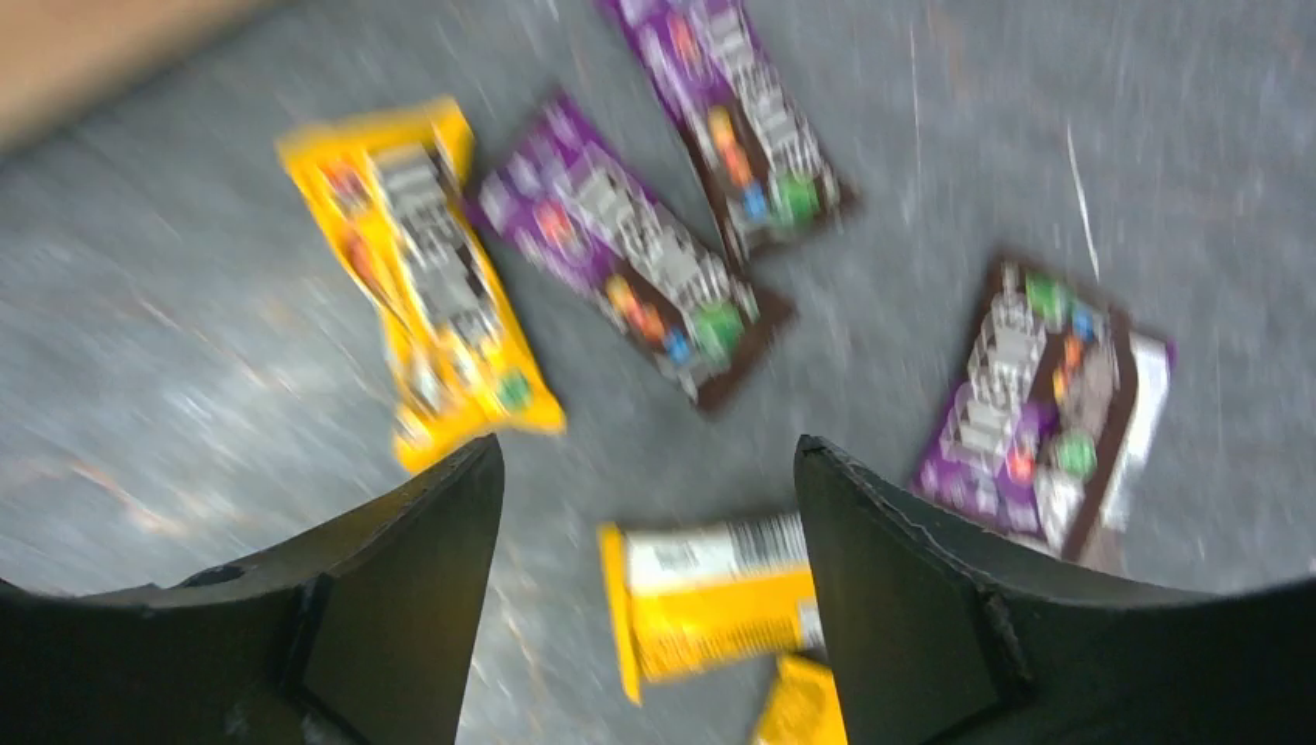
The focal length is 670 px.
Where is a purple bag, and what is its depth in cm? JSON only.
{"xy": [779, 193], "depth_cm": 26.8}
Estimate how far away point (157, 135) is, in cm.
24.7
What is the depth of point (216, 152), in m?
0.251
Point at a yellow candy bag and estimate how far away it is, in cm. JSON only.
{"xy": [376, 166], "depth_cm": 24.0}
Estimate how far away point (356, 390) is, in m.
0.262
